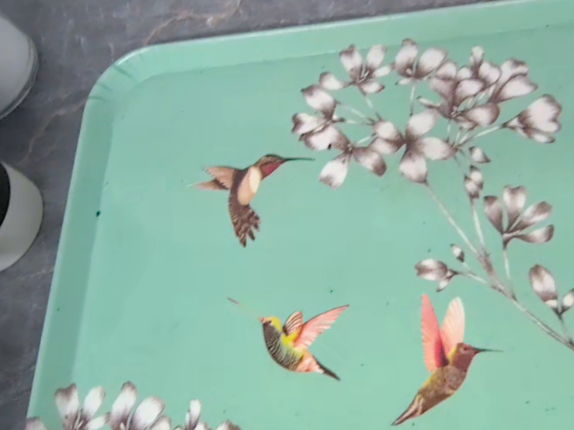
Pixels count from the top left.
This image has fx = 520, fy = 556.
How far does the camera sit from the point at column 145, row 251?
About 14.8 inches.
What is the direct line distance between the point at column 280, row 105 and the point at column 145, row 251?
About 4.9 inches.
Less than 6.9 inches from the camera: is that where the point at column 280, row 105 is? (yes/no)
No.
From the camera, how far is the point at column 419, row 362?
About 11.4 inches.
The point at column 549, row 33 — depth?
About 12.4 inches.
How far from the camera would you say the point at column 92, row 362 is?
About 14.4 inches.
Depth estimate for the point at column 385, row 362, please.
About 11.7 inches.
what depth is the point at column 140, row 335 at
About 14.2 inches.
